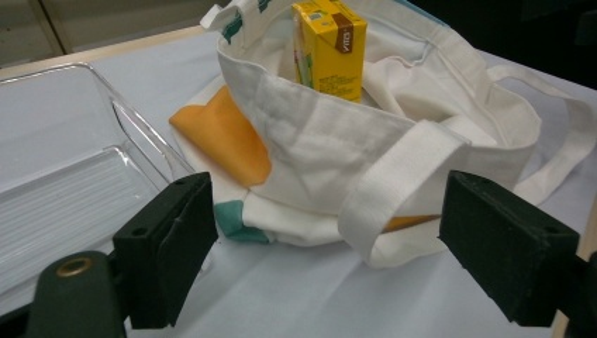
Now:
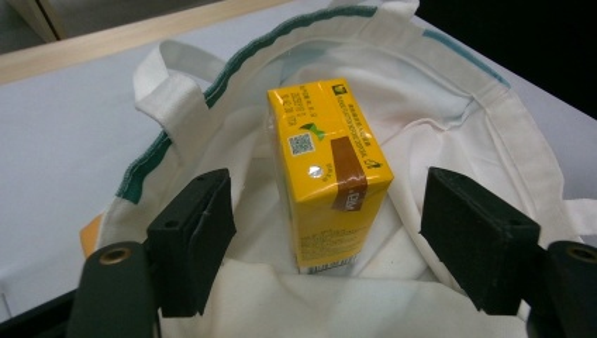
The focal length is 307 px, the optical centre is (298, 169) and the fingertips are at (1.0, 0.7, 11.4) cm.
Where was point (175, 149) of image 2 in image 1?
[243, 30]
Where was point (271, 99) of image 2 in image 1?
[294, 8]
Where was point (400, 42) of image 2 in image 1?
[370, 5]
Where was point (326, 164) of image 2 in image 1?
[330, 21]
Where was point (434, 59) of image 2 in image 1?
[395, 16]
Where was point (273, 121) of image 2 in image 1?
[297, 15]
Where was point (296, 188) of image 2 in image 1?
[314, 28]
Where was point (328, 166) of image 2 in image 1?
[331, 22]
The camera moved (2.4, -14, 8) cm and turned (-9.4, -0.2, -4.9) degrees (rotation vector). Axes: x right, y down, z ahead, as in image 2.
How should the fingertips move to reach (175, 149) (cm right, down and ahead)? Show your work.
Match in image 1: (243, 30)
Lens distortion: small
With the camera's turn undone = (243, 30) rotated by (9.4, 0.2, 4.9) degrees = (254, -41)
Shift in y = -41 - 149 = -190 px
Pixels from centre = -41 - 169 = -210 px
Depth = (focal length × move down - pixels from centre × move ahead) / shift = (307 × (-14) - (-210) × 8) / (-190) = (-4298 - (-1680)) / (-190) = -2618 / (-190) = 13.8 cm
Right of the camera = (x - centre x) × depth / focal length = (175 - 298) × 13.8 / 307 = -5.5 cm
Down from the camera = (y - centre y) × depth / focal length = (149 - 169) × 13.8 / 307 = -0.9 cm
From the fingertips = (right, down, depth) - fingertips = (-5.5, -0.9, 13.8) - (1.0, 0.7, 11.4) = (-6.5, -1.6, 2.4) cm
Is that point where the fingertips would close? no
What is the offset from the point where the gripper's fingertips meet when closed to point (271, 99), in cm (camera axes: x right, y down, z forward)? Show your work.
Match in image 1: (294, 8)
Lens distortion: small
With the camera's turn undone = (294, 8) rotated by (9.4, 0.2, 4.9) degrees = (312, -63)
Shift in y = -63 - 99 = -162 px
Pixels from centre = -63 - 169 = -232 px
Depth = (focal length × move down - pixels from centre × move ahead) / shift = (307 × (-14) - (-232) × 8) / (-162) = (-4298 - (-1856)) / (-162) = -2442 / (-162) = 15.1 cm
Right of the camera = (x - centre x) × depth / focal length = (271 - 298) × 15.1 / 307 = -1.3 cm
Down from the camera = (y - centre y) × depth / focal length = (99 - 169) × 15.1 / 307 = -3.4 cm
From the fingertips = (right, down, depth) - fingertips = (-1.3, -3.4, 15.1) - (1.0, 0.7, 11.4) = (-2.3, -4.1, 3.7) cm
Is that point where the fingertips would close? no
